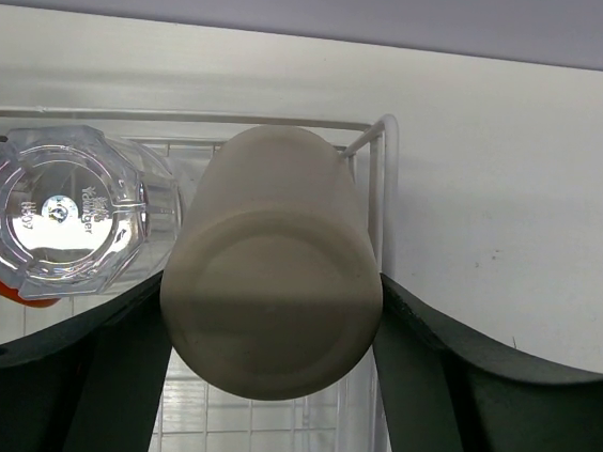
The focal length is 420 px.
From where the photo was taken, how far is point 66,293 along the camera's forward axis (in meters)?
0.151

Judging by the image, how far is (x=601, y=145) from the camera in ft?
1.045

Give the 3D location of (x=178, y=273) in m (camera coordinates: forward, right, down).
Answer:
(0.105, -0.031, 0.012)

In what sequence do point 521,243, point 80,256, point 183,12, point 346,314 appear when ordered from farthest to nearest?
point 521,243 → point 183,12 → point 80,256 → point 346,314

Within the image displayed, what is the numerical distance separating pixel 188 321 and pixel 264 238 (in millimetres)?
30

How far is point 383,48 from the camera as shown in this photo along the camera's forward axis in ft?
0.986

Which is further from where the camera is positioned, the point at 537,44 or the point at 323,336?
the point at 537,44

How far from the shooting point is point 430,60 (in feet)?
0.999

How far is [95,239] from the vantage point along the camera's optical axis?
151 millimetres

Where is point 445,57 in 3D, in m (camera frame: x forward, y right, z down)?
(0.306, 0.104, -0.122)

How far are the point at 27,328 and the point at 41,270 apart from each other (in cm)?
16.3

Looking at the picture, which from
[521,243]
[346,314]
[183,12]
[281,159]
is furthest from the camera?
[521,243]

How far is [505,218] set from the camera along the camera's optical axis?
311 mm

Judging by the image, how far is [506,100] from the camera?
31.0cm

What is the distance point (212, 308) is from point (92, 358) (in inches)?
1.24

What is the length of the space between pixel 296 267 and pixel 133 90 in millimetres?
233

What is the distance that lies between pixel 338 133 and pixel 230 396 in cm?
20.0

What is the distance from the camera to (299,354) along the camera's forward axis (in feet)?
0.366

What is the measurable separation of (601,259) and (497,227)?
86 mm

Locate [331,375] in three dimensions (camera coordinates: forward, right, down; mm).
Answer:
(114, 8, 41)

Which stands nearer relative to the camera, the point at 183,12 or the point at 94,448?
the point at 94,448

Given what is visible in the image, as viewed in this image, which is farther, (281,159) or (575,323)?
(575,323)

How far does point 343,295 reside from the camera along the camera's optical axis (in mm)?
108
